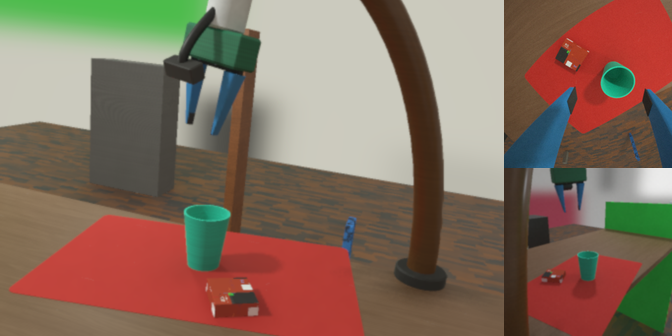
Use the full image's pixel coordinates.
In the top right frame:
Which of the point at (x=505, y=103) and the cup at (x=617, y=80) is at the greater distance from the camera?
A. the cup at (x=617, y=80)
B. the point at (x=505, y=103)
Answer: B.
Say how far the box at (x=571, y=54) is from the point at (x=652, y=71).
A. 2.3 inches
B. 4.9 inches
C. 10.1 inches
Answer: C.
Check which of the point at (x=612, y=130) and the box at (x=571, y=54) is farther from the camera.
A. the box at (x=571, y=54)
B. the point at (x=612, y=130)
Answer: B.
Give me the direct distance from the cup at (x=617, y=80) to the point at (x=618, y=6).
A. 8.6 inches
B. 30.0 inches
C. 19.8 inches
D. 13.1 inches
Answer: A.
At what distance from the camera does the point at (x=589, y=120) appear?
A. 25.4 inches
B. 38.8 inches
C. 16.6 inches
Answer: C.
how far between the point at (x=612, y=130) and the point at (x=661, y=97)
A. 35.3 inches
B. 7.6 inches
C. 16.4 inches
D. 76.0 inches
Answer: A.
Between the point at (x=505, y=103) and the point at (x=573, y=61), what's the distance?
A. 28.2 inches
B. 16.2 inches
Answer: B.
